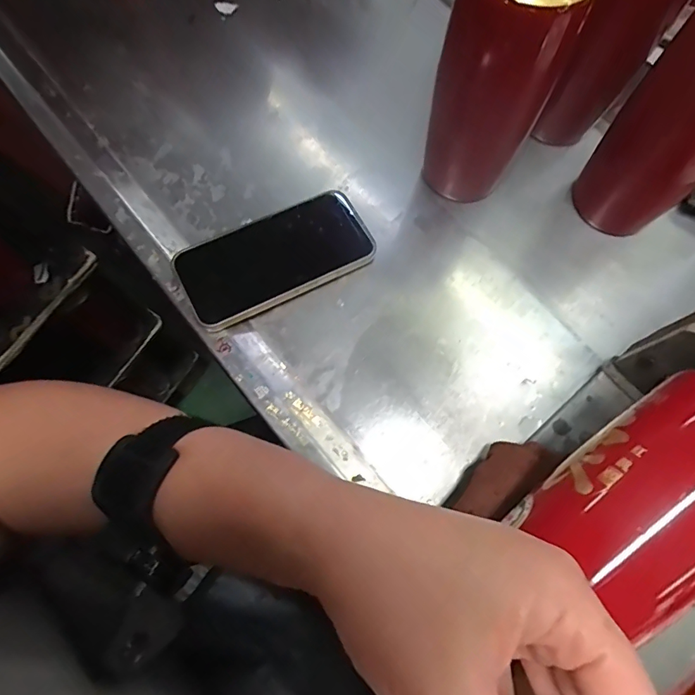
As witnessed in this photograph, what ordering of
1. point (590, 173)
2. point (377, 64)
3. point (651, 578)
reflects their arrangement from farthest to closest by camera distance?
point (377, 64)
point (590, 173)
point (651, 578)

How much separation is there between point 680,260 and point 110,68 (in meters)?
0.550

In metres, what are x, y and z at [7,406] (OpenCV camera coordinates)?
(-0.181, 0.031, 0.238)

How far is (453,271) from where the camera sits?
0.379m

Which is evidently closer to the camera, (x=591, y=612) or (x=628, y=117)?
(x=591, y=612)

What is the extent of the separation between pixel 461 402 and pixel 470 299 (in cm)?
8.7

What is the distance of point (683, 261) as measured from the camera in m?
0.393

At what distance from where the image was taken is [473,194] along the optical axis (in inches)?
15.85

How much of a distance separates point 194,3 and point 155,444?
0.486 metres

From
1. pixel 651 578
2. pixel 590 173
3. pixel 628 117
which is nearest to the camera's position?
pixel 651 578

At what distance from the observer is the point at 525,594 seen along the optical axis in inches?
5.30

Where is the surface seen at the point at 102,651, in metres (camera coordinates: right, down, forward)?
(-0.095, 0.118, 0.173)

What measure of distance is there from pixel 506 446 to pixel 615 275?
200 millimetres

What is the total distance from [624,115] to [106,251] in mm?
907

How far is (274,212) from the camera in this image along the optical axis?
0.378 metres

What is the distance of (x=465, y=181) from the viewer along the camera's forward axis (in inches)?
15.51

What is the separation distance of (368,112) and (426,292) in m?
0.288

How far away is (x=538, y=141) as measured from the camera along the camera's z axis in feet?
1.399

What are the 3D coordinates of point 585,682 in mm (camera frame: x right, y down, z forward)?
(70, 99, 132)

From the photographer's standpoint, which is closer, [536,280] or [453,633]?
[453,633]

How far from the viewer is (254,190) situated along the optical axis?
399 mm

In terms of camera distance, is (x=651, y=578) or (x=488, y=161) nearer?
(x=651, y=578)

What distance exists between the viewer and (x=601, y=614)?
0.134m
